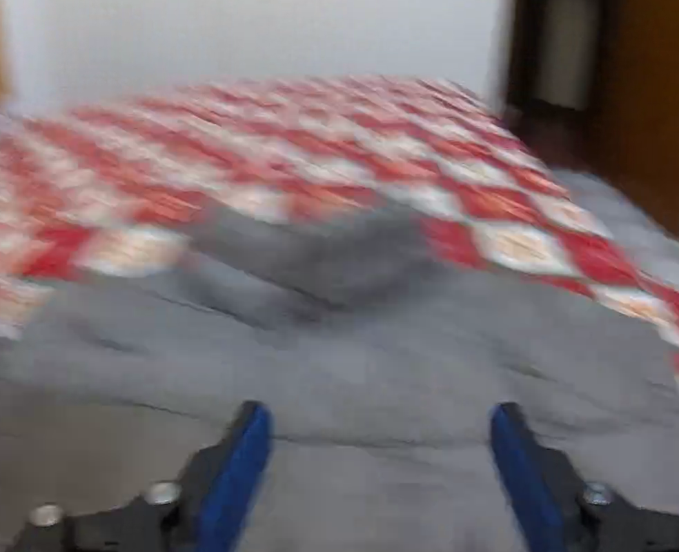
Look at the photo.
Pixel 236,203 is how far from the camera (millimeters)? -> Its depth is about 464 mm.
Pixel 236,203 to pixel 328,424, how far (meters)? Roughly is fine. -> It comes to 0.32 m.
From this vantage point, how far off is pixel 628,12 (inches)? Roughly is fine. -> About 63 in.
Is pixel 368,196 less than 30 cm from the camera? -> Nope
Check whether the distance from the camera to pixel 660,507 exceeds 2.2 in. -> Yep
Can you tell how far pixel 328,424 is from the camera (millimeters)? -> The camera is 211 mm from pixel 328,424.
